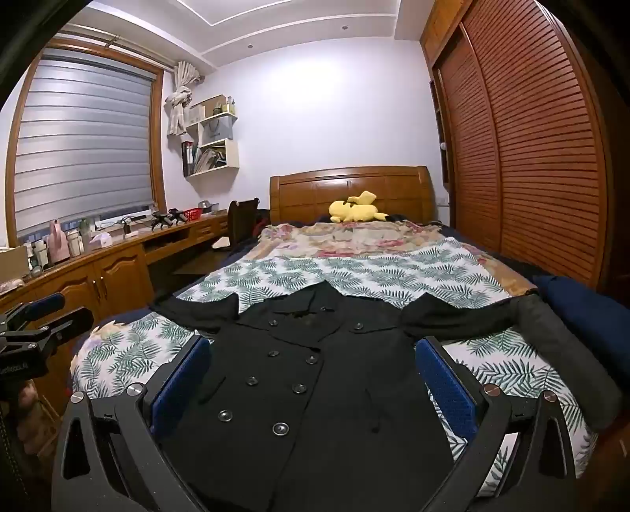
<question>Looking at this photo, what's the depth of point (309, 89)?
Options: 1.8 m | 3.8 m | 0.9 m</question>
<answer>1.8 m</answer>
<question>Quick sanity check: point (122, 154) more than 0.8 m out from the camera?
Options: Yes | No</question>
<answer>Yes</answer>
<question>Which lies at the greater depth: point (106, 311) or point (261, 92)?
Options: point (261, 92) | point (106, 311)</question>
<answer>point (261, 92)</answer>
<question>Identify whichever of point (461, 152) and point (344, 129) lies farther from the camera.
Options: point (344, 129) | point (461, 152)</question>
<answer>point (344, 129)</answer>
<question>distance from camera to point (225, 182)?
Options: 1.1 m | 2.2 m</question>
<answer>2.2 m</answer>
